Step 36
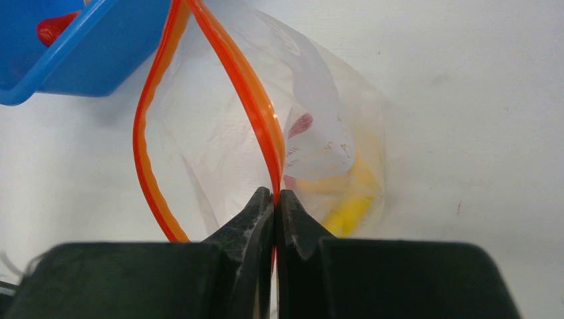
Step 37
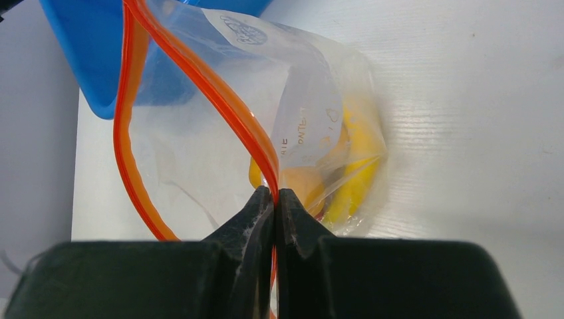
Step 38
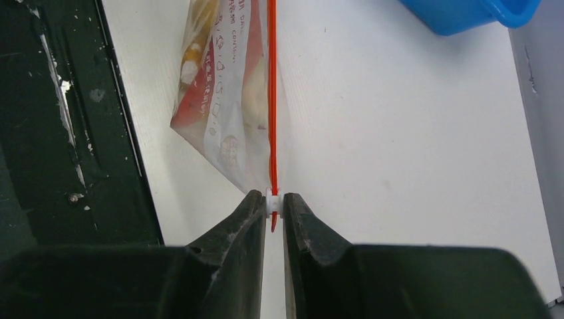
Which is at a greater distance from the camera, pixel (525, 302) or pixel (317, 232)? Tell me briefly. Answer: The farther one is pixel (317, 232).
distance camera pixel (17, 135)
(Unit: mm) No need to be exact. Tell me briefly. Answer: 334 millimeters, roughly.
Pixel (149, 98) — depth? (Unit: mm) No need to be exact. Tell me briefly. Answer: Roughly 375 millimeters.
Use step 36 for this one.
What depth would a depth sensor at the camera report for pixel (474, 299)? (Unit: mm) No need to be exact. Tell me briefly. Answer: Around 30 millimeters.
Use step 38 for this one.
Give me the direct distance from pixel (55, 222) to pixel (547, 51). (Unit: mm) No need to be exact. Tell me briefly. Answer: I get 863 millimeters.
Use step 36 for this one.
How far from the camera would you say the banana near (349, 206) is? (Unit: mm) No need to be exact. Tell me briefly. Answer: I'd estimate 313 millimeters.
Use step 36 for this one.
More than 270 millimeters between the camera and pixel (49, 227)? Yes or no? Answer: yes
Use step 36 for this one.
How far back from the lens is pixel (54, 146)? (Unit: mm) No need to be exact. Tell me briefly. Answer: Maybe 448 millimeters.
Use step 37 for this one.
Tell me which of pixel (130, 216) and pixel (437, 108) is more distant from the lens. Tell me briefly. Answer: My answer is pixel (130, 216).
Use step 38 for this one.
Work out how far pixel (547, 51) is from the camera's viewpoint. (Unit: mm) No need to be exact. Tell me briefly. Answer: 549 millimeters from the camera.
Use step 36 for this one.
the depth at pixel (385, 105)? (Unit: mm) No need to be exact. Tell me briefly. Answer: The camera is 330 millimeters from pixel (385, 105).
